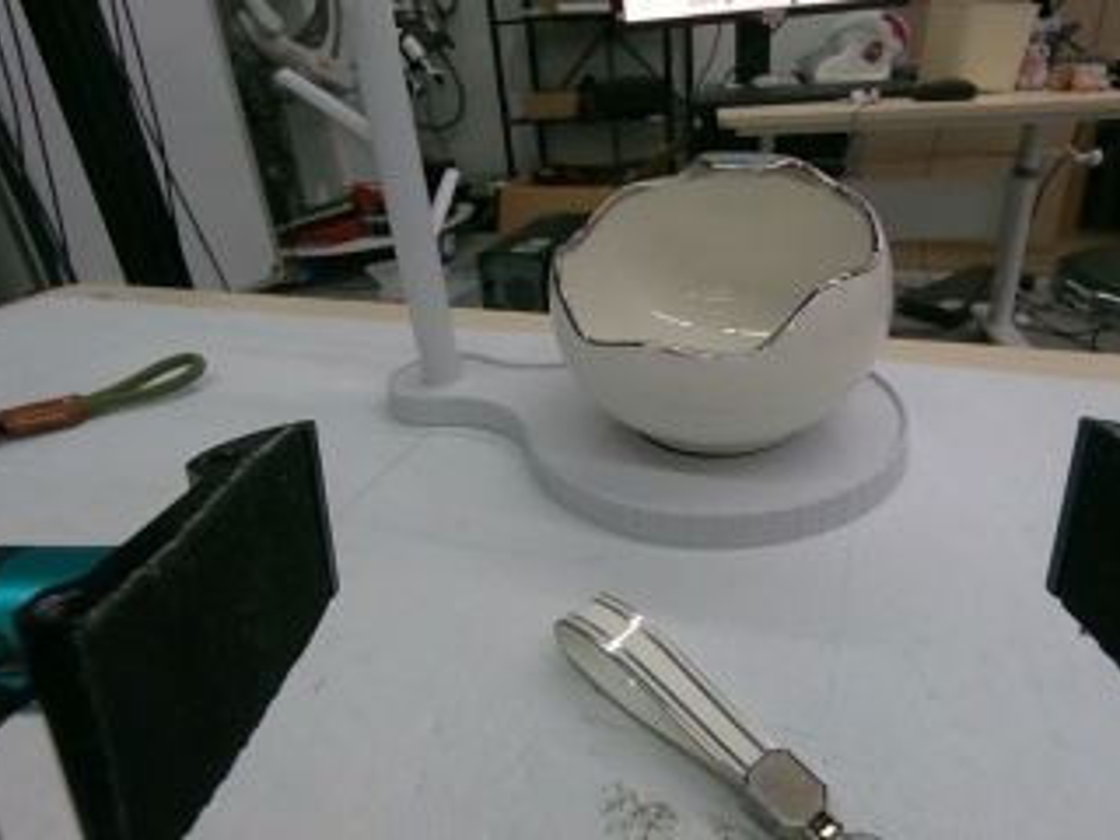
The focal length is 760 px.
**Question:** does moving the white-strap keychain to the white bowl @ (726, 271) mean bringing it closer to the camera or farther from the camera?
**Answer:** farther

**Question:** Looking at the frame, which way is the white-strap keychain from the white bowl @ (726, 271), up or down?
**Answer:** down

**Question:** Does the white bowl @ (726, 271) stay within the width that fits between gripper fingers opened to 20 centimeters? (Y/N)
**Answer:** Y

